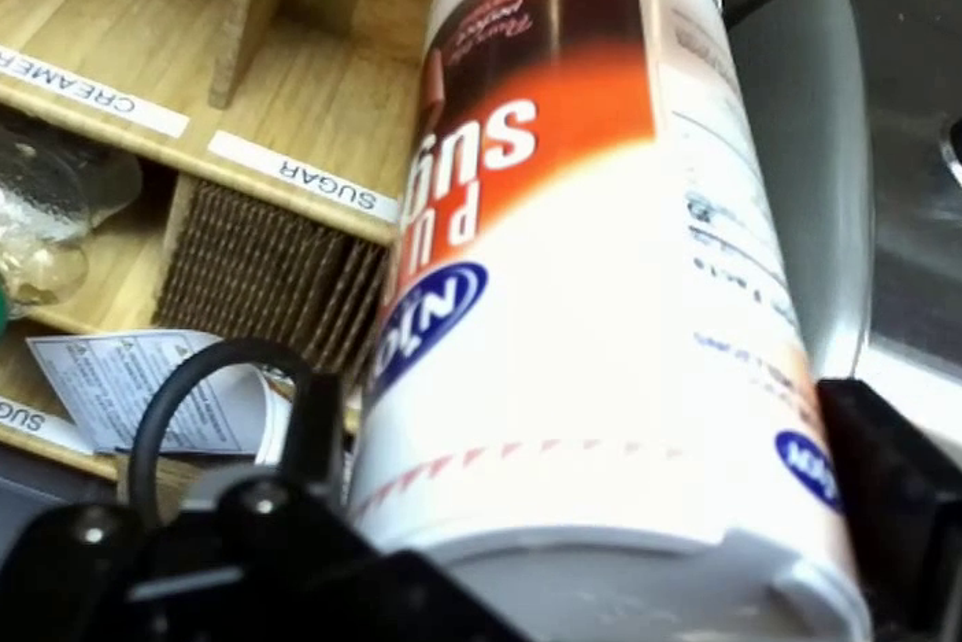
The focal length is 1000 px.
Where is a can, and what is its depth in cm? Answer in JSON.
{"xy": [595, 464], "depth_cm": 12.7}
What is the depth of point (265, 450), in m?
0.316
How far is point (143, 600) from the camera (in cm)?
10.7
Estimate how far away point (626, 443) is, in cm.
12.9
